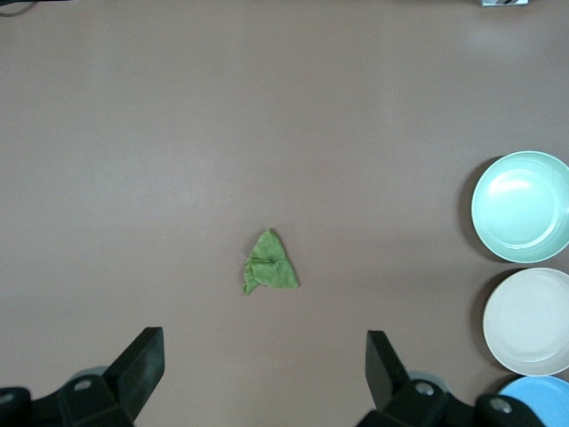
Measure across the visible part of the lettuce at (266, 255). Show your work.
Real size ~ 10.1 cm
Edge pixels: (263, 232), (271, 287)
Apparent size = sqrt((271 - 263)**2 + (287 - 232)**2) = 56 px
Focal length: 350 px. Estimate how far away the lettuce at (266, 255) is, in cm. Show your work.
Distance from the camera = focal length * real size / apparent size = 350 * 10.1 / 56 = 63.1 cm
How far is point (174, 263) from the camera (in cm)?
62.4
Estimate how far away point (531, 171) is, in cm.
61.2
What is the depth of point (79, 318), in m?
0.625
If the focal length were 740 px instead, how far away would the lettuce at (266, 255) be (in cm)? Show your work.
Distance from the camera = focal length * real size / apparent size = 740 * 10.1 / 56 = 133.5 cm
